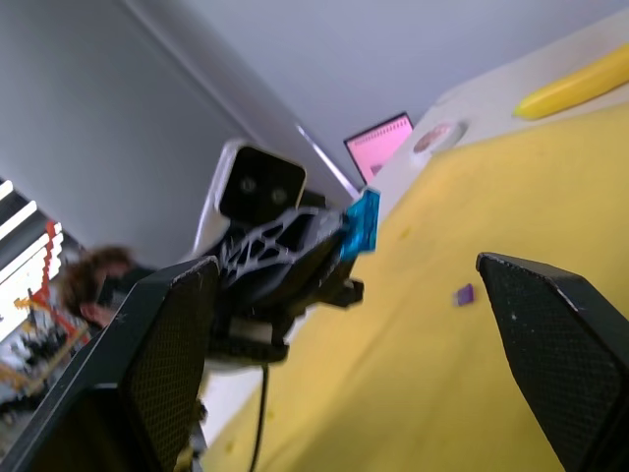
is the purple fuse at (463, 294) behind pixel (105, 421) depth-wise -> Yep.
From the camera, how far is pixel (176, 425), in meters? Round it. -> 0.07 meters.
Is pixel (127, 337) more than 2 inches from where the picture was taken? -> Yep.
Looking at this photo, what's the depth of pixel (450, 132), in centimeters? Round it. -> 66 centimeters.
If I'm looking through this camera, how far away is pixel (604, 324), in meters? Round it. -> 0.06 meters.
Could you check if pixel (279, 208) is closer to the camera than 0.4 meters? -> Yep.
